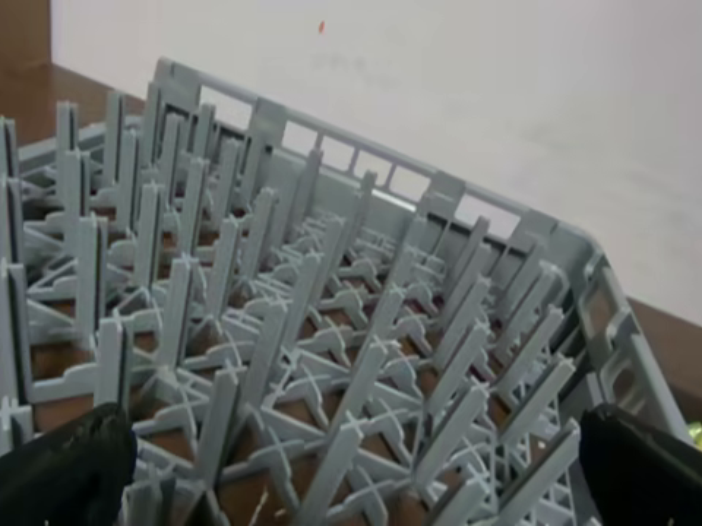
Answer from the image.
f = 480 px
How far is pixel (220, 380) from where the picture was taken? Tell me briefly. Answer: About 194 millimeters.
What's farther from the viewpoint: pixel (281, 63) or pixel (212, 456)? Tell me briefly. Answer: Pixel (281, 63) lies farther out.
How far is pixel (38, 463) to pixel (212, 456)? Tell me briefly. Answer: My estimate is 163 millimeters.
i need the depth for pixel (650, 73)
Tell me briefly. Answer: 503 millimeters, roughly.
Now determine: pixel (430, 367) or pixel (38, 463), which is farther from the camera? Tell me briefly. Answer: Farther: pixel (430, 367)
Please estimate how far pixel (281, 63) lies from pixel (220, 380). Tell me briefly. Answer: Estimated: 484 millimeters.
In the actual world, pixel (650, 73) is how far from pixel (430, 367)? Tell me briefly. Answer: I'd say 409 millimeters.
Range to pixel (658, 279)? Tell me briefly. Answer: Depth: 608 millimeters.
